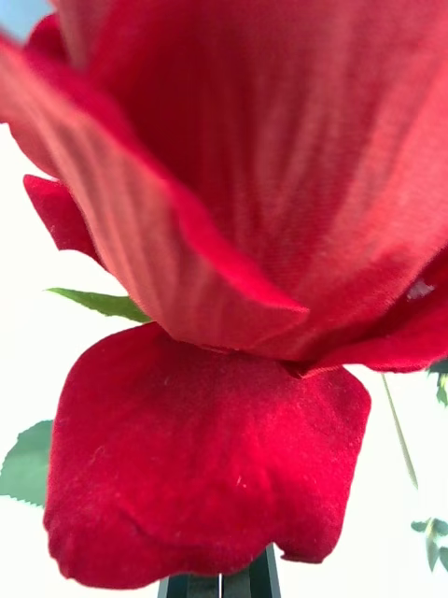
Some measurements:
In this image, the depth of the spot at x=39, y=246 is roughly 39.9 cm.
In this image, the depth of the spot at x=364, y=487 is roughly 56.2 cm.
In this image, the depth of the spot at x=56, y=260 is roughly 40.5 cm.
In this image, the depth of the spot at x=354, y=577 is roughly 48.8 cm.
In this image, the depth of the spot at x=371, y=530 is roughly 53.7 cm.
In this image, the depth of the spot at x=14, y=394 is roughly 33.6 cm.
